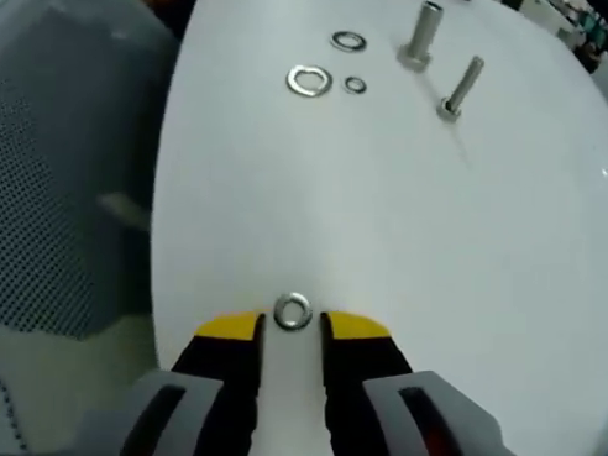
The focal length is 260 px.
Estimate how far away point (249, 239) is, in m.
0.141
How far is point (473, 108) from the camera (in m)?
0.182
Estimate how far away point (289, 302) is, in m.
0.127
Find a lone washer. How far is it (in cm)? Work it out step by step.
Location: (293, 312)
Edge pixels: (273, 311), (312, 311)
Size in the image = 312 - 273 = 39 px
Real size ≈ 1.9 cm
Distance from the camera = focal length × real size / size in the image = 260 × 1.9 / 39 = 12.7 cm
